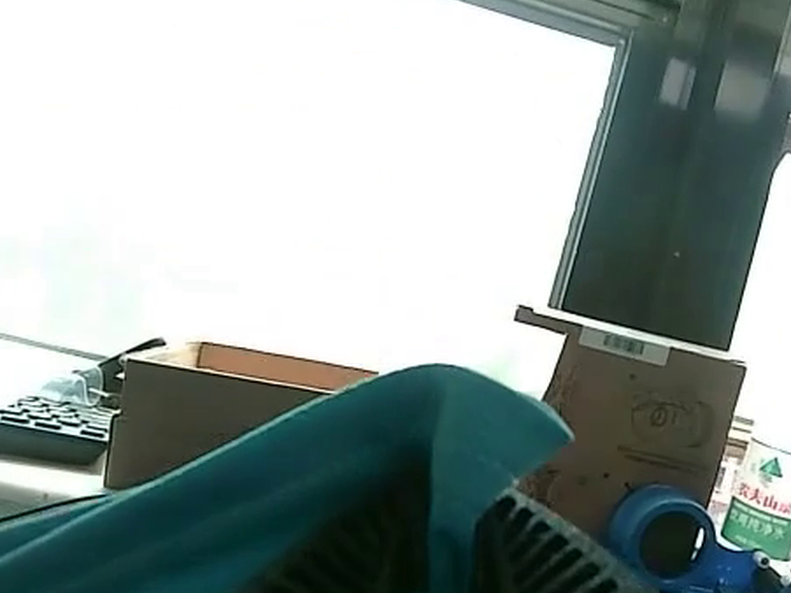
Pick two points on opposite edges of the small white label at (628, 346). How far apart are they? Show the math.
Physical size ≈ 7.6 cm
Opposite edges: (579, 335), (666, 356)
Apparent size = √((666 - 579)² + (356 - 335)²) = 89 px
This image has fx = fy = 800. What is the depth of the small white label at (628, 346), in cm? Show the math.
Depth = focal length × physical size / apparent size = 800 × 7.6 / 89 = 68.3 cm
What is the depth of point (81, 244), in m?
0.932
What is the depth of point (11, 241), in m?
0.927
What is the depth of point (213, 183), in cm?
92.5
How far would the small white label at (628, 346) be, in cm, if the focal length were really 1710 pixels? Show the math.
Depth = focal length × physical size / apparent size = 1710 × 7.6 / 89 = 146.0 cm
